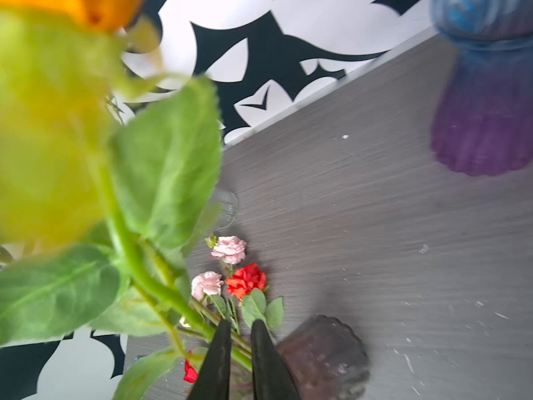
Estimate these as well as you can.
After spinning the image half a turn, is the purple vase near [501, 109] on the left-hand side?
yes
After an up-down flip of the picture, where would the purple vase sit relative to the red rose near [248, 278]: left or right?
right
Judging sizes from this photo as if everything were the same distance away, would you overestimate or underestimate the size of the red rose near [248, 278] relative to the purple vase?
underestimate
